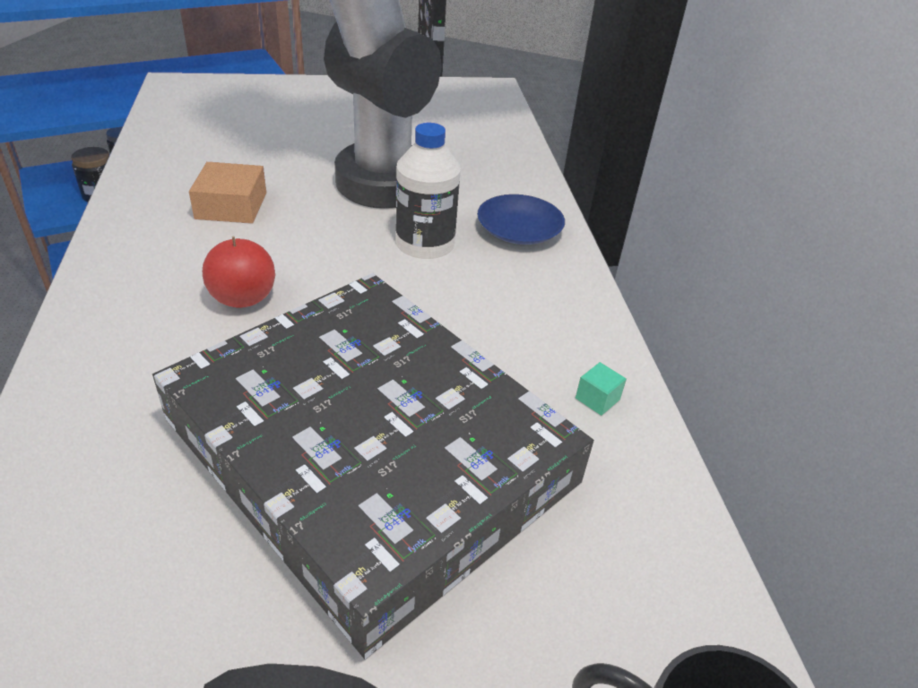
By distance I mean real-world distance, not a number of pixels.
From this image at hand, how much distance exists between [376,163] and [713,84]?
556mm

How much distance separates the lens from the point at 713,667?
1.242 feet

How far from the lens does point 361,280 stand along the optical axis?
652mm

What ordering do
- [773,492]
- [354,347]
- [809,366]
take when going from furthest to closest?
[773,492], [809,366], [354,347]

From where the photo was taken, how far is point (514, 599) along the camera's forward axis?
0.486 m

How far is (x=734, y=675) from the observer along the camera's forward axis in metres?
0.379

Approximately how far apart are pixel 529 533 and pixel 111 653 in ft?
0.921

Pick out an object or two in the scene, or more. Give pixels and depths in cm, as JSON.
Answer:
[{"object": "box", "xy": [228, 193], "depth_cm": 77.8}]

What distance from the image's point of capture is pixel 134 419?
581 millimetres

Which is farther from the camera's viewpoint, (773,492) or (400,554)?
(773,492)

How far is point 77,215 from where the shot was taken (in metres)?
1.620

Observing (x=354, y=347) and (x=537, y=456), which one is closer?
(x=537, y=456)

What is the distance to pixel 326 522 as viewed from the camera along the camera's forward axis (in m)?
0.461

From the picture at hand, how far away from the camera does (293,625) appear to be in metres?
0.462

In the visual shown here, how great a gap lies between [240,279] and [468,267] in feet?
0.780

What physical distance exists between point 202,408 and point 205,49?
203.7 cm

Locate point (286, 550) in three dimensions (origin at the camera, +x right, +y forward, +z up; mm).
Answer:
(-113, 476, -136)

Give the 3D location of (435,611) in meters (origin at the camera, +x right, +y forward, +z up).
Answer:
(-0.016, 0.476, -0.176)
